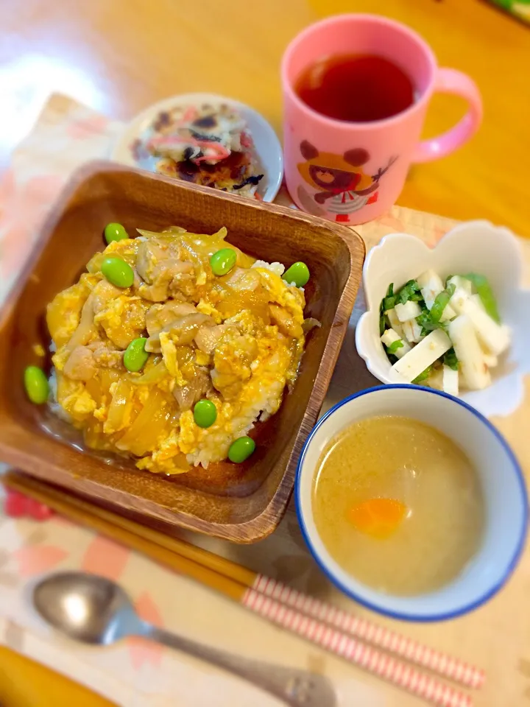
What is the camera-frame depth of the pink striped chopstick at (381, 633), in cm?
24.4
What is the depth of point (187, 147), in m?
0.360
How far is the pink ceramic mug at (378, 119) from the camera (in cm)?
28.8
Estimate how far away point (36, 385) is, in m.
0.281
